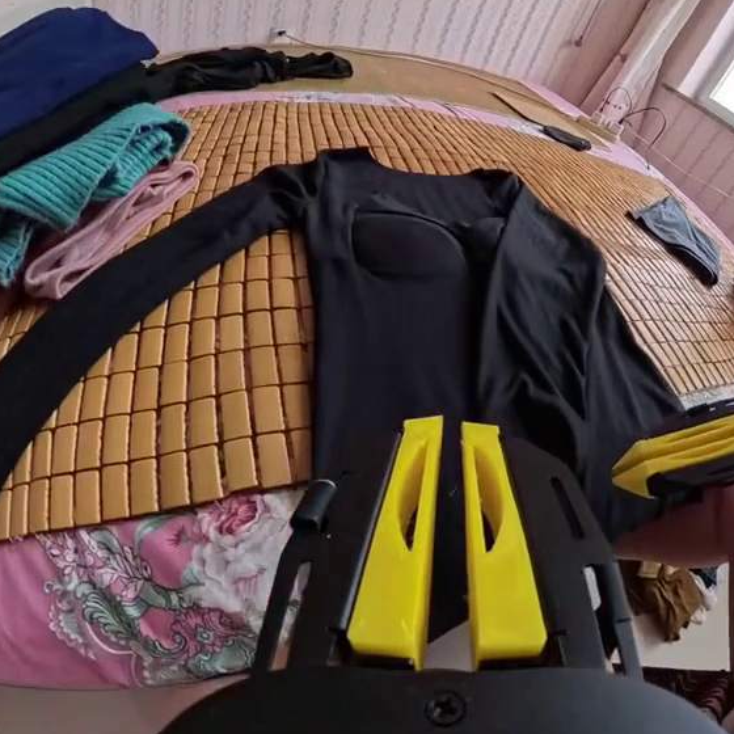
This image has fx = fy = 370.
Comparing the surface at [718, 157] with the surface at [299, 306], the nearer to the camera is the surface at [299, 306].
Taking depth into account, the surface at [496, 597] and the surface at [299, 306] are 14 inches apart.
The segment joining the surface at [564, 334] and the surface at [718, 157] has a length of 85 inches.
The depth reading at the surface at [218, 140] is 25 inches.
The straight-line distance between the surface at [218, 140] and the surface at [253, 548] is 29 inches.
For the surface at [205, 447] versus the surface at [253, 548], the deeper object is the surface at [205, 447].
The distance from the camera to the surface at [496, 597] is 2 inches.
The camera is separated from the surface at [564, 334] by 16 inches.
